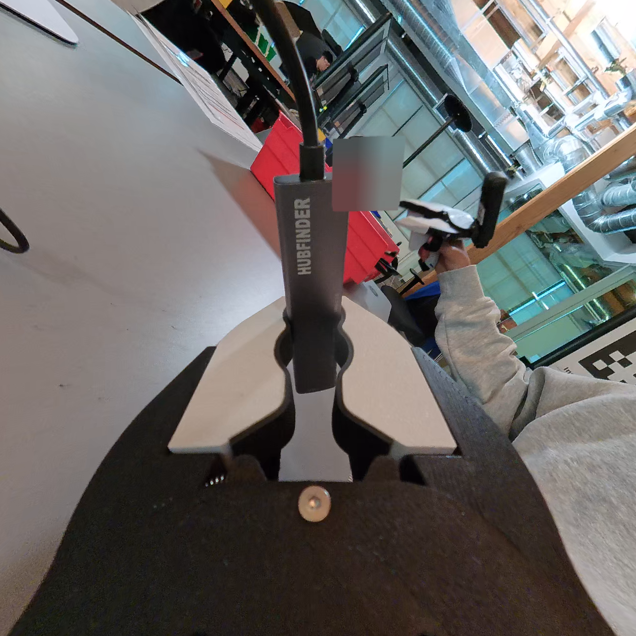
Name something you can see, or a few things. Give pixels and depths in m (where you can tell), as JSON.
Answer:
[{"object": "grey table", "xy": [101, 240], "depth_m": 0.166}, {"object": "red bin", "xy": [286, 153], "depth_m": 0.444}, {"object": "dark grey USB hub", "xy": [312, 262], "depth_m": 0.092}, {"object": "grey sleeve", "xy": [464, 331], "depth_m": 0.487}, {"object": "thick black cable", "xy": [296, 76]}]

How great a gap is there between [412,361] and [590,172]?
3234 mm

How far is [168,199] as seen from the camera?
0.244 m

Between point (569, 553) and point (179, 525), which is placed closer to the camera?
point (179, 525)

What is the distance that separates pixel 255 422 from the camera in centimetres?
6.8

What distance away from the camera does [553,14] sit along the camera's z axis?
3.011 metres

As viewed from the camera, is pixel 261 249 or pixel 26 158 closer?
pixel 26 158

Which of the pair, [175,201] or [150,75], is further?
[150,75]

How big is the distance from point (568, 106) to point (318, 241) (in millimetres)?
4981

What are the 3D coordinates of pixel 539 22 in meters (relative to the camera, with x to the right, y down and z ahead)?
(2.364, -3.163, 2.896)

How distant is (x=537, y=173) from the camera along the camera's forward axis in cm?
368.9

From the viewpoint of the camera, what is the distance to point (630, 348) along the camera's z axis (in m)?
0.639

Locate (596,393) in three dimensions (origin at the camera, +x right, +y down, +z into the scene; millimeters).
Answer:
(353, 94, 343)

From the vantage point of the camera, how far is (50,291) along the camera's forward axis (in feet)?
0.420

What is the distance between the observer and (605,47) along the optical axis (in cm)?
194.8

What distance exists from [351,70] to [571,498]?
54.12 inches

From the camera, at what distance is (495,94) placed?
380.5 cm
